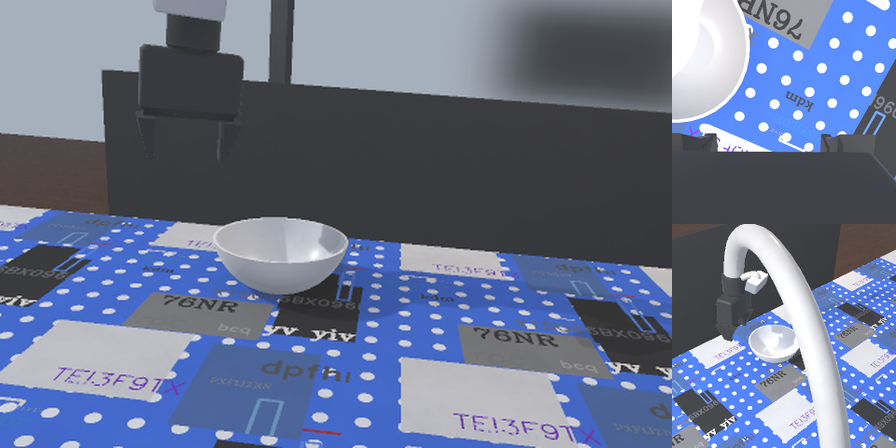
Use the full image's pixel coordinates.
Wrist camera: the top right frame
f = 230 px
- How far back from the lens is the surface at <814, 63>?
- About 25.9 centimeters
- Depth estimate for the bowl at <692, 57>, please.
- About 24.9 centimeters
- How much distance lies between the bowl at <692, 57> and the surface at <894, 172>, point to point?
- About 28.1 centimeters
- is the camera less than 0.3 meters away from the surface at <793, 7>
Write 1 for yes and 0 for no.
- 1
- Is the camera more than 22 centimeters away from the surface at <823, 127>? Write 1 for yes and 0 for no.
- 1
